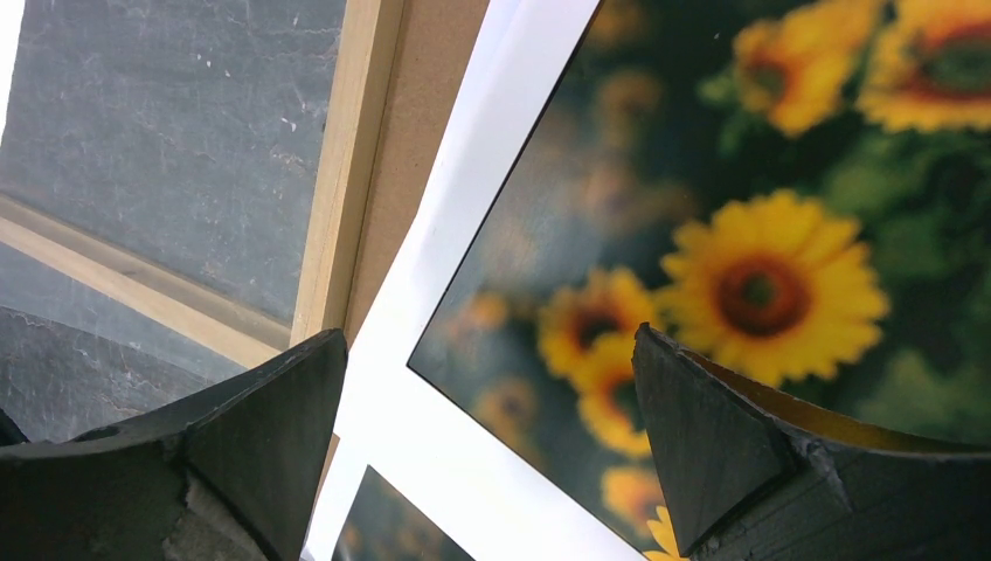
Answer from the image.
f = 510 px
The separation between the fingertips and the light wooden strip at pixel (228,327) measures 140 mm.
